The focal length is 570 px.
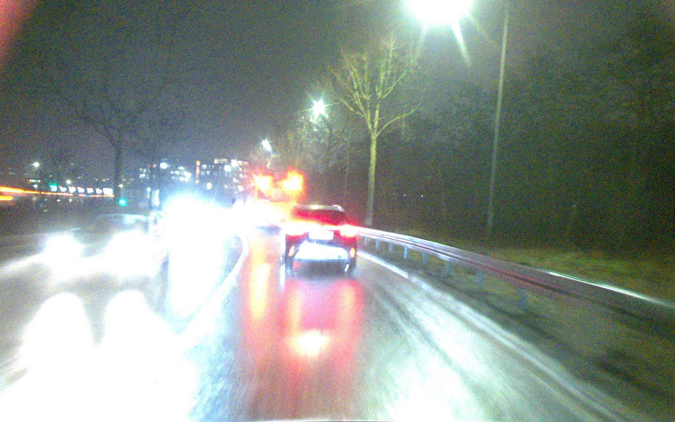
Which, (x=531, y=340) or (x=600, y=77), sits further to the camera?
(x=600, y=77)

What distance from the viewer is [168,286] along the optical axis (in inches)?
447

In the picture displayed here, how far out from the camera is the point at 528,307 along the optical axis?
861 cm

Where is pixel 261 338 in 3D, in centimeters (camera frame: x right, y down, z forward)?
(-99, 151, 687)

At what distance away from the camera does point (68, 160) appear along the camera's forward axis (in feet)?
129

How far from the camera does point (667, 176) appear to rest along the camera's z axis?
28.1m

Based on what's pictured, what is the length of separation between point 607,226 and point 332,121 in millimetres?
19783

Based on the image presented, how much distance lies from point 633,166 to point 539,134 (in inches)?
199

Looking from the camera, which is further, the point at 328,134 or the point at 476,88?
the point at 476,88

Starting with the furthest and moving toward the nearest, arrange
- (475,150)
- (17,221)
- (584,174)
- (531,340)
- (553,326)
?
(475,150), (584,174), (17,221), (553,326), (531,340)

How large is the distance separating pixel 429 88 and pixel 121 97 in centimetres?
1275

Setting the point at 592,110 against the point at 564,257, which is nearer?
the point at 564,257

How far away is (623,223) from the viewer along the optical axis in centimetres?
2613

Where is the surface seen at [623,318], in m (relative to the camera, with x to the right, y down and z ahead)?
(2.67, 1.00, 5.41)

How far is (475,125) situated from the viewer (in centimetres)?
4252

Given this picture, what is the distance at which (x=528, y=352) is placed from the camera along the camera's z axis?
6096mm

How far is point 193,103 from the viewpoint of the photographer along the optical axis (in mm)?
24359

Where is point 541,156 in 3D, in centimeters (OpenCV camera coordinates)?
(1060, -259, 3039)

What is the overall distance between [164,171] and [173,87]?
79.6 ft

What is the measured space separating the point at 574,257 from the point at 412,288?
27.5 ft

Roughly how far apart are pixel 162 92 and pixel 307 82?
19.5ft

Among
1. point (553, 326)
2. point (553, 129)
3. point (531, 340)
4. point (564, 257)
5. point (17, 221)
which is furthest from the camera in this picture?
point (553, 129)

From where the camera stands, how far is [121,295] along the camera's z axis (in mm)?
10866
